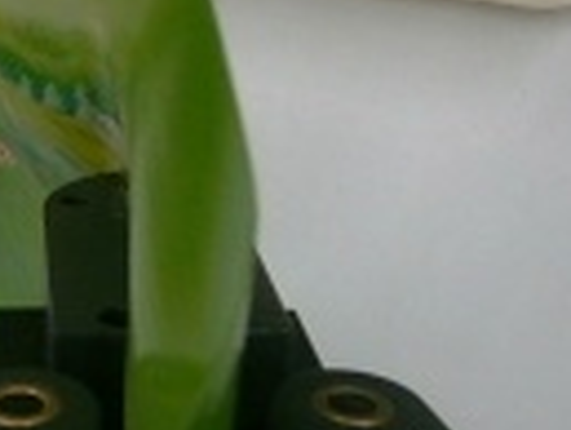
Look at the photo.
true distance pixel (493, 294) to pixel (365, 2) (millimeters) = 117
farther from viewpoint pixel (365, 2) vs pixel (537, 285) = pixel (365, 2)
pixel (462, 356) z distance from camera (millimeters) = 271
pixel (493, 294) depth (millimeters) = 281
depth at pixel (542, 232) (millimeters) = 291
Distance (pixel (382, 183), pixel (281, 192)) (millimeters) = 30
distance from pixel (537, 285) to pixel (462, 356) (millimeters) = 30
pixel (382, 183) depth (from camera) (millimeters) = 304
